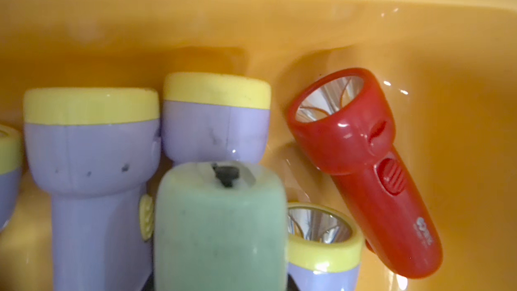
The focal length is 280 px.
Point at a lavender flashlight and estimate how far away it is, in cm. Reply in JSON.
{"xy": [92, 130], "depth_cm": 8.7}
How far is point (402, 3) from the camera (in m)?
0.085
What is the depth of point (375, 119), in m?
0.130
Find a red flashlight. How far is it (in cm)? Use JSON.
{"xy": [339, 117], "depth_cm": 12.8}
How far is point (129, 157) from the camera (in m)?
0.094
